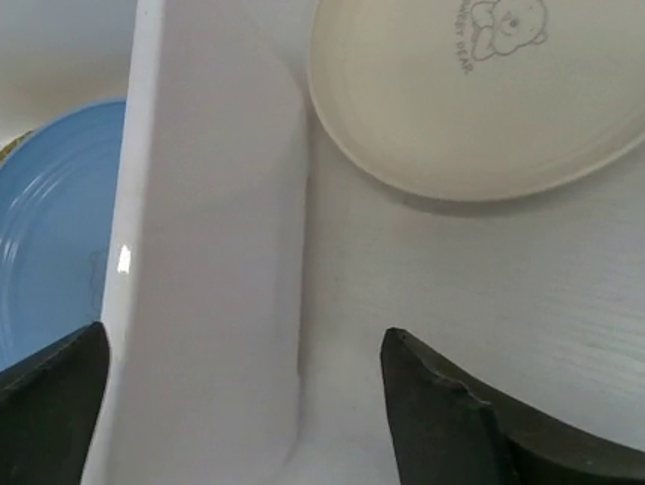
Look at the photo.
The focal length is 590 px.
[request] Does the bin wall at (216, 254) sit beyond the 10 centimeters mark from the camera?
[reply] yes
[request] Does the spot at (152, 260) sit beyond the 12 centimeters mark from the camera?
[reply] yes
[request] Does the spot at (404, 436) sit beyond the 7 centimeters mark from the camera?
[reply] yes
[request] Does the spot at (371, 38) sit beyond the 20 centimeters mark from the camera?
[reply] yes
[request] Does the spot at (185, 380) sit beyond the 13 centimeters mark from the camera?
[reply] yes
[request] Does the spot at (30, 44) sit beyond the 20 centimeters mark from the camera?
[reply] yes
